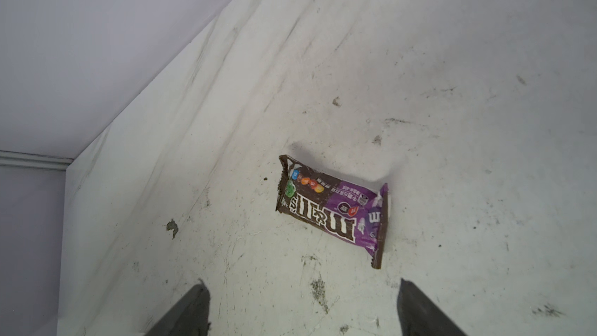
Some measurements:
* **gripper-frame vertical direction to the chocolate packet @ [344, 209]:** down
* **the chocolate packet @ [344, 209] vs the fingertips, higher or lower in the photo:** higher
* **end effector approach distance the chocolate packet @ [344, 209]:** 0.095 metres
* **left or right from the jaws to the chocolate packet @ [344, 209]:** right
